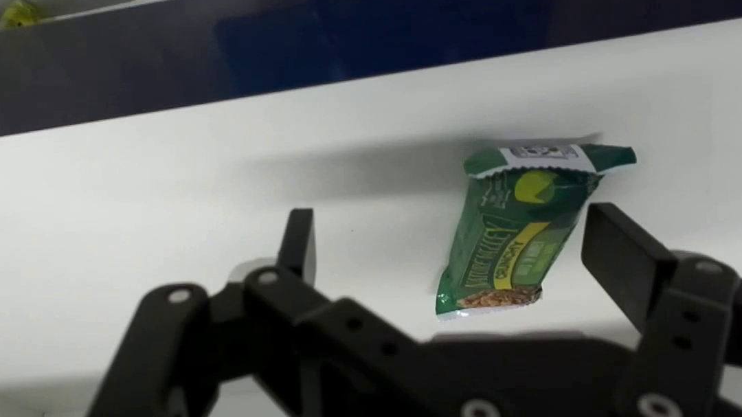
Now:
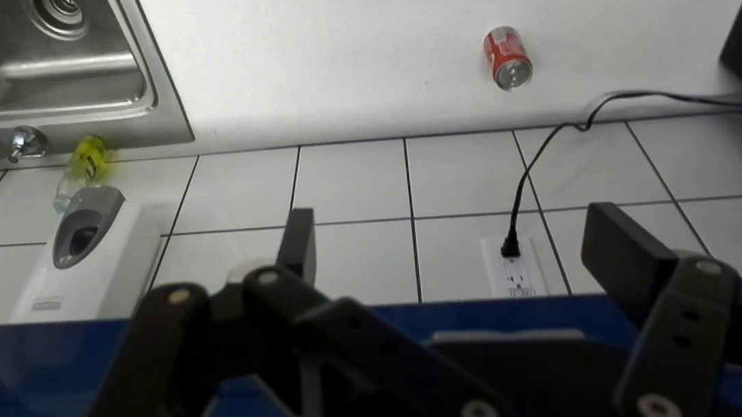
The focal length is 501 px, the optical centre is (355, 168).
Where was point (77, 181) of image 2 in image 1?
hidden
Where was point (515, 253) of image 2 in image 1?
hidden
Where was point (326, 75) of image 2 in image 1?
out of view
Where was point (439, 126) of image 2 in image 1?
out of view
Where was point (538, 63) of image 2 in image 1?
out of view
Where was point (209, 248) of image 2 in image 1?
hidden
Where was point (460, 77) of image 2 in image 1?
out of view
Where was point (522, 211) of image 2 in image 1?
hidden
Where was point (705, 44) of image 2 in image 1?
out of view
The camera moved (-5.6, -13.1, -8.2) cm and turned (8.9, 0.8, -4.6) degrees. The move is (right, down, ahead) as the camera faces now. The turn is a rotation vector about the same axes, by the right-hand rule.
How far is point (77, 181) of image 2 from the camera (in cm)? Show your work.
In image 1: hidden, so can't triangulate
Depth ≈ 91.4 cm
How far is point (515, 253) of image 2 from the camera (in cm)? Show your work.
In image 1: hidden, so can't triangulate
Depth ≈ 73.6 cm
